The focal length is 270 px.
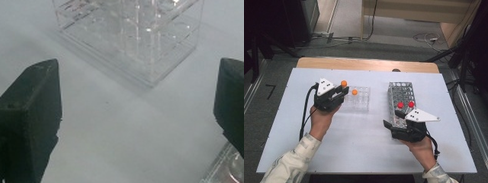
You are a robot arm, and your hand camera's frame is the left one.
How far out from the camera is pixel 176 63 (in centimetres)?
29.4

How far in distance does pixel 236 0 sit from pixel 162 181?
0.280m

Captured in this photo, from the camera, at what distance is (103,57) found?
1.023 feet

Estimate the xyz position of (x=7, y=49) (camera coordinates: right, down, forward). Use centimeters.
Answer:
(-14.1, -5.2, 33.0)

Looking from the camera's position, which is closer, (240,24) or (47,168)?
(47,168)

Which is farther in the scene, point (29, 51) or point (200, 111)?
point (29, 51)

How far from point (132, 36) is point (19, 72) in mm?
137

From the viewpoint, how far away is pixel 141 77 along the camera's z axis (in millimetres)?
288

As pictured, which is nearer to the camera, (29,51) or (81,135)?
(81,135)

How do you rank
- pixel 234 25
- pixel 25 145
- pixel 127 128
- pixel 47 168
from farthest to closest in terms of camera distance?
pixel 234 25, pixel 127 128, pixel 47 168, pixel 25 145

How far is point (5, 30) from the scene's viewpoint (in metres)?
0.357

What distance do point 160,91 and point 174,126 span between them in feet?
0.141

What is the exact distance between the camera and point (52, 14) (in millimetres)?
376

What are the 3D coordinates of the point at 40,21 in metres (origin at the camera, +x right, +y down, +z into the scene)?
(-0.112, -0.096, 0.366)

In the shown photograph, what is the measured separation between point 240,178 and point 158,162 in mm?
93

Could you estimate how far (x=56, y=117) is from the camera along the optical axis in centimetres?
9.3

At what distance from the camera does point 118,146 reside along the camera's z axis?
23.6 cm

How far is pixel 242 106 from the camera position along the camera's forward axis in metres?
0.086

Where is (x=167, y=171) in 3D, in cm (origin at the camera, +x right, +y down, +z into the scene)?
(3.6, 6.4, 22.0)

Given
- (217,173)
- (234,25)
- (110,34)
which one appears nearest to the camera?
(217,173)

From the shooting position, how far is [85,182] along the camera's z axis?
217 millimetres

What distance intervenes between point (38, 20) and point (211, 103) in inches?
9.95

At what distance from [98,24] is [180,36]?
0.292 ft
